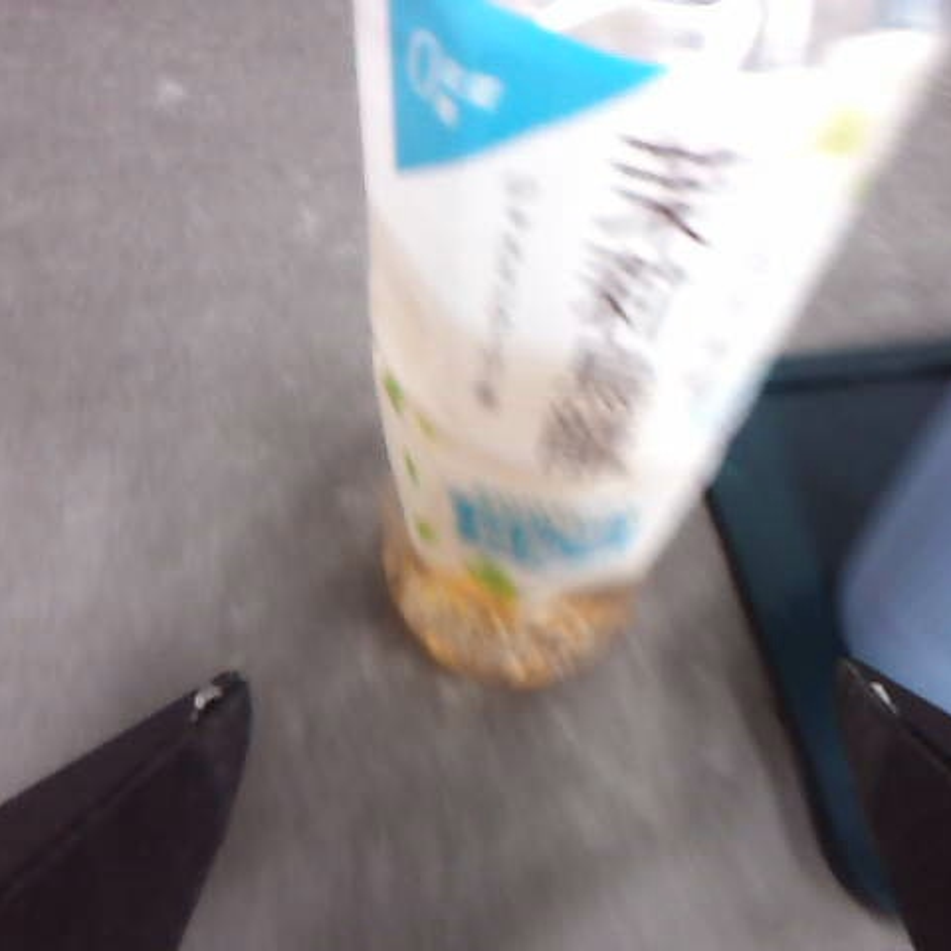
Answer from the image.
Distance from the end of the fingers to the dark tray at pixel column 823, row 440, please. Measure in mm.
Approximately 174 mm.

